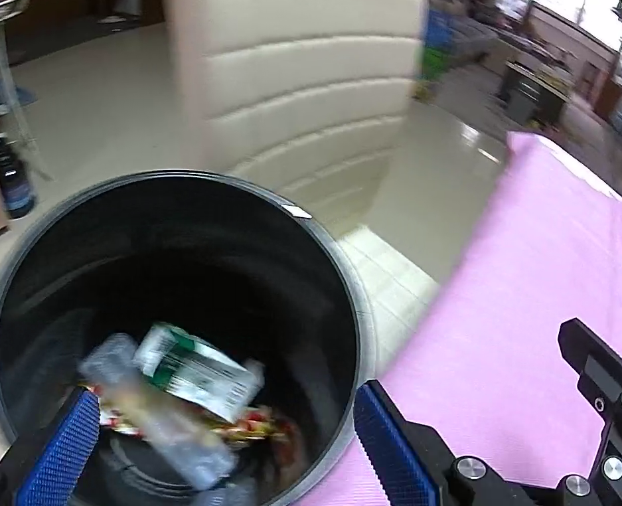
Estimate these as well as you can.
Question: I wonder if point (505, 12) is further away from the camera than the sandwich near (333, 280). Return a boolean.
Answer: no sandwich in this image

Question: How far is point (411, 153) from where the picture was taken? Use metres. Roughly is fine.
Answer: 1.98 m

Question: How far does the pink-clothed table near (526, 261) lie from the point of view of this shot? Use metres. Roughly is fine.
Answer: 0.33 m

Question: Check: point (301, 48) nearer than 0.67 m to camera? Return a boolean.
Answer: true

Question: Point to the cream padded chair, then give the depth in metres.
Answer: (293, 49), 0.39 m

